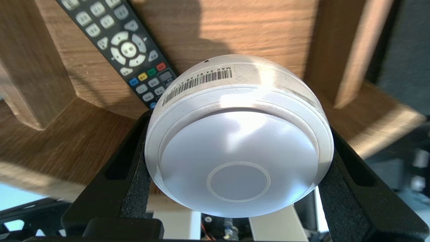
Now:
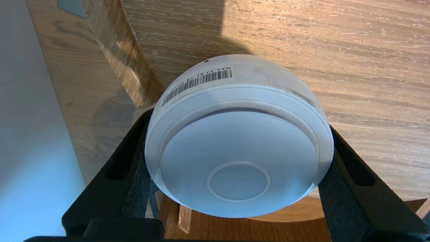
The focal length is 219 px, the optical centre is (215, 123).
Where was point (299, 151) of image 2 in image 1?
moved
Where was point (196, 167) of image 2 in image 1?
moved
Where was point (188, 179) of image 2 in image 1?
moved
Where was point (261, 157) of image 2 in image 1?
moved
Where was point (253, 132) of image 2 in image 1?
moved
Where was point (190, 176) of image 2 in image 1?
moved
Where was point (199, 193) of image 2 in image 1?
moved
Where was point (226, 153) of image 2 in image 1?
moved
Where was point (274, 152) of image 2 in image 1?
moved
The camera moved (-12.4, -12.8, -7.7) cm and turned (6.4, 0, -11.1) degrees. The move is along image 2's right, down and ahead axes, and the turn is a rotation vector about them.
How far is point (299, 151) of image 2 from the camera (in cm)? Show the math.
Match in image 1: it moved, so can't triangulate
Estimated depth: about 7.9 cm
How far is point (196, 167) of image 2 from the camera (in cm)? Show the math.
Match in image 1: it moved, so can't triangulate
Estimated depth: about 8.6 cm
